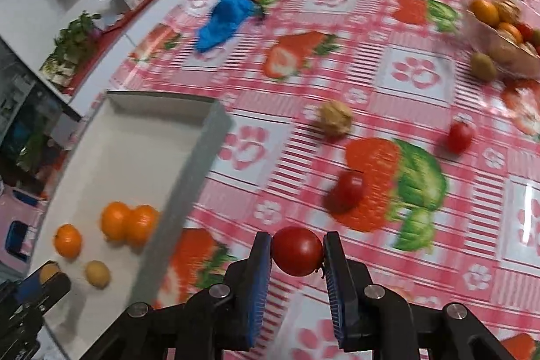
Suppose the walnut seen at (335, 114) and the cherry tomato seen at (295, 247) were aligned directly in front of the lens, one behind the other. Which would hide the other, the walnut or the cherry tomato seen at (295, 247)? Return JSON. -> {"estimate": "the cherry tomato"}
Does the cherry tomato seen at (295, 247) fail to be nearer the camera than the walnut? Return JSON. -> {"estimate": "no"}
